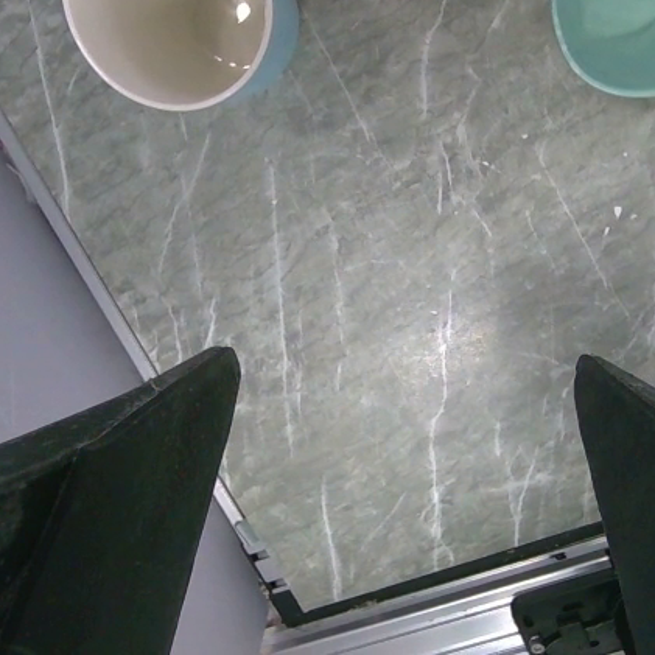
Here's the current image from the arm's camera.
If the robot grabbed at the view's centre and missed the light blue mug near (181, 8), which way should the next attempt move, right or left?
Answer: left
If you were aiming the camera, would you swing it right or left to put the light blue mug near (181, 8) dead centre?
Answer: left
